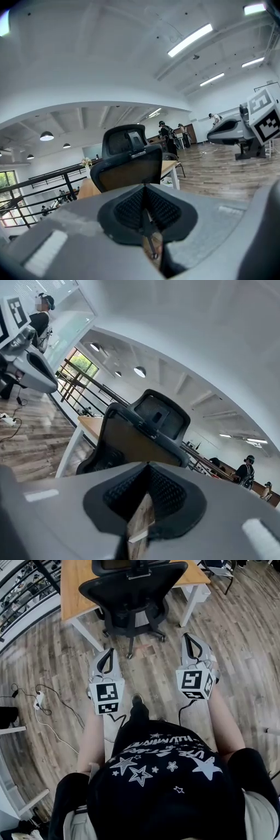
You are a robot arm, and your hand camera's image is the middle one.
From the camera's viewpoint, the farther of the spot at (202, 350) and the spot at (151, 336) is the spot at (151, 336).
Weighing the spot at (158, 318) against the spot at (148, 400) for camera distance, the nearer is the spot at (148, 400).
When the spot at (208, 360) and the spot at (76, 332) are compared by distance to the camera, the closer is the spot at (208, 360).
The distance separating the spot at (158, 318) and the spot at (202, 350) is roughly 1.2 m.
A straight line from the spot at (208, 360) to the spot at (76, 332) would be 3.1 m long.
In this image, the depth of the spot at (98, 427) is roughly 0.8 m.
